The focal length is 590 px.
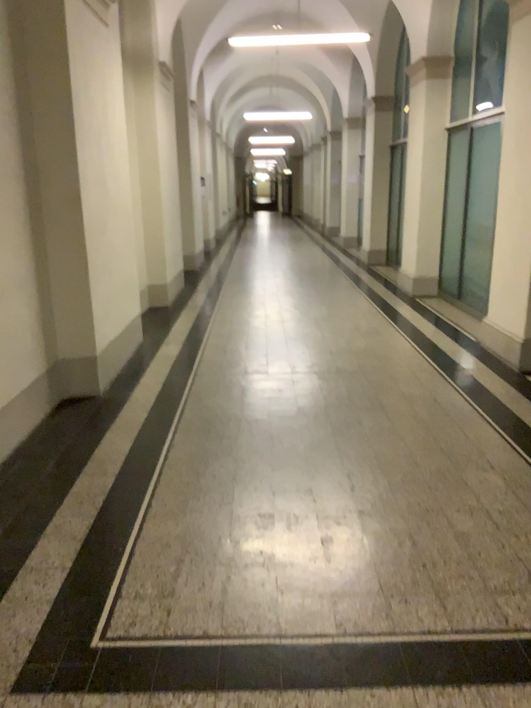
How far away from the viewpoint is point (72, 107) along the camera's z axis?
4008 mm

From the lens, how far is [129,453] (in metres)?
3.46

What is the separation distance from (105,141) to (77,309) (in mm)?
1397

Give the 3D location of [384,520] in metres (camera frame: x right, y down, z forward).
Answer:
(0.56, 0.81, 2.74)

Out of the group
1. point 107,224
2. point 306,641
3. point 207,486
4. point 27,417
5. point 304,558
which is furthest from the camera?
point 107,224

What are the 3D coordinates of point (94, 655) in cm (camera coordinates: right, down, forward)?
(-57, 103, 197)

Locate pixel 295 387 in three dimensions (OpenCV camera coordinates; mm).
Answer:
(242, 314, 4531)

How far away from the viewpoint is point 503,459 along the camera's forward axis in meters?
3.32

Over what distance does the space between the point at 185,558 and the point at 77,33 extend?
356 cm

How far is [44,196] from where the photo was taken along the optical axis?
3.91 metres

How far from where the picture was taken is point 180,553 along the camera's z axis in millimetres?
2512

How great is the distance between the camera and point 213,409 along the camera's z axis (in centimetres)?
413

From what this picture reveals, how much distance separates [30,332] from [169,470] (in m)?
1.29

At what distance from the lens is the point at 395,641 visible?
1999mm

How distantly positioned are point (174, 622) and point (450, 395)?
283 centimetres

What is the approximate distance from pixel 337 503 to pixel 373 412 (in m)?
1.24

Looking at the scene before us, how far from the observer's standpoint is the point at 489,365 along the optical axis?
16.0ft

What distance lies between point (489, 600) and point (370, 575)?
44 centimetres

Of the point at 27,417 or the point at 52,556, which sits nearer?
the point at 52,556

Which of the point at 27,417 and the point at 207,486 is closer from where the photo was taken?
the point at 207,486

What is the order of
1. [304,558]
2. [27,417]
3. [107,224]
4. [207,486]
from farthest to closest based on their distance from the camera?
[107,224]
[27,417]
[207,486]
[304,558]

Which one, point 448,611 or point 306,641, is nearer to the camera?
point 306,641

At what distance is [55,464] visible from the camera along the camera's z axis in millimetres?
3354
